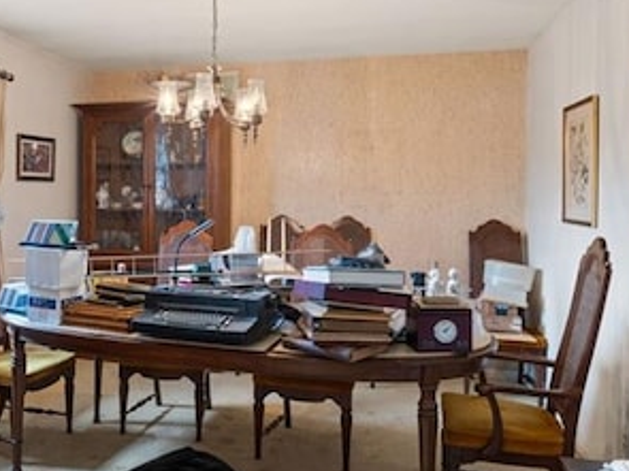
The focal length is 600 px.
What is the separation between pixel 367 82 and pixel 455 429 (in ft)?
10.5

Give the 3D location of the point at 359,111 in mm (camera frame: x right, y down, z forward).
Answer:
(328, -1010, 4966)

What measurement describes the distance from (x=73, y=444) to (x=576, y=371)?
2.31 meters

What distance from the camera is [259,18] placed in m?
3.77

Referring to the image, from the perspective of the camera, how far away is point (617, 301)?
3002mm

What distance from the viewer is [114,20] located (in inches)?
145

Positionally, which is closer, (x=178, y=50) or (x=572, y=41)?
(x=572, y=41)

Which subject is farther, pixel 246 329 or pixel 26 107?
pixel 26 107

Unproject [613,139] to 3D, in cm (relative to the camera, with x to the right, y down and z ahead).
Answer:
(134, -45, 304)

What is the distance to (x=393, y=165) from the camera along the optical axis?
497cm

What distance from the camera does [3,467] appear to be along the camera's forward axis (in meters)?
2.66

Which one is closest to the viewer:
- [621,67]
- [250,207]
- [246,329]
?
[246,329]

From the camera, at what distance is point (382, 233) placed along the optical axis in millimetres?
5024

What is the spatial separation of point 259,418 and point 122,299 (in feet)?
3.26

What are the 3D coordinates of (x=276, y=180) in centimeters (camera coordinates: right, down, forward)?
(-35, -47, 509)

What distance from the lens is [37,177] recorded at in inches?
173

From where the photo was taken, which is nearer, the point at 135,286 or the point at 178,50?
the point at 135,286

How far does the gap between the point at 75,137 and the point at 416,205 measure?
9.57ft

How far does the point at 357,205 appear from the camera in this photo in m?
5.04

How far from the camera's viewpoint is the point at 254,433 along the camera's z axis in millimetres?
3114

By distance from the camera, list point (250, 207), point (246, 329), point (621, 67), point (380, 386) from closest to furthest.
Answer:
point (246, 329) → point (621, 67) → point (380, 386) → point (250, 207)

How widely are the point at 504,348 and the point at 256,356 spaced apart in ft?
7.69

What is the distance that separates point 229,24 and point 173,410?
8.15ft
